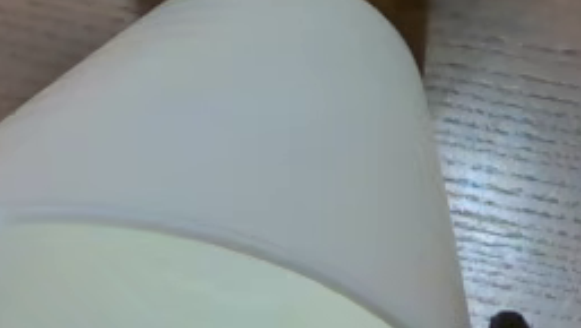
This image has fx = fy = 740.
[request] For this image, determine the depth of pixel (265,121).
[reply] 3.3 inches.
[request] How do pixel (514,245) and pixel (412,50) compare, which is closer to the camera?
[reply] Pixel (412,50).
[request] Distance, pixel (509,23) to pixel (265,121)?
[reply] 2.8 inches.
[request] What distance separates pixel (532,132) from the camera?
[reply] 5.8 inches.
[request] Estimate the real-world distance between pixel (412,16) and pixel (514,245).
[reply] 2.4 inches.
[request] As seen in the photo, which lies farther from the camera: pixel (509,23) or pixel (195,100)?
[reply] Pixel (509,23).
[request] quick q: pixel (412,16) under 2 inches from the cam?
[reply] No.
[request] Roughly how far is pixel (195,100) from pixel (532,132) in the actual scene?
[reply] 3.4 inches.
